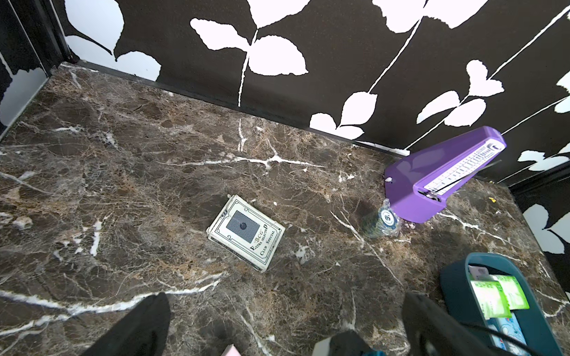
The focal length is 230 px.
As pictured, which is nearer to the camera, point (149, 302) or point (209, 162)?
point (149, 302)

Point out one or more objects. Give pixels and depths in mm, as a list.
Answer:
- card deck (247, 233): 327 mm

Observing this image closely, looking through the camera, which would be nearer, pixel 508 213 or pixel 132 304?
pixel 132 304

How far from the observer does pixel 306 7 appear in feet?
1.114

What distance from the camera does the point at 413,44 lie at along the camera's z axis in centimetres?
38.2

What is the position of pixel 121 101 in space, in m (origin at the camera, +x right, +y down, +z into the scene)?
(-0.259, -0.115, 0.375)

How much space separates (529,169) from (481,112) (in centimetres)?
34.1

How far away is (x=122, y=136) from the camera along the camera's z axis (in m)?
0.350

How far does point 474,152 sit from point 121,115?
55.5 centimetres

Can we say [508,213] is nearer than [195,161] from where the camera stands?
No

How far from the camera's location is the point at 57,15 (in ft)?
1.147

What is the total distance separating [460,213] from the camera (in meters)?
0.559

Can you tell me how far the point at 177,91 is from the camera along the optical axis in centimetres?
42.9

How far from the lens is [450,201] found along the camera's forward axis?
569 mm

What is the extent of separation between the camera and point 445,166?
15.54 inches

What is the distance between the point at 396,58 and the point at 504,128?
1.190 feet

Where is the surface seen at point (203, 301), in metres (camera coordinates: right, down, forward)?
(-0.100, 0.140, 0.291)

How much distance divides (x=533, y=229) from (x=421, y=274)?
1.844ft
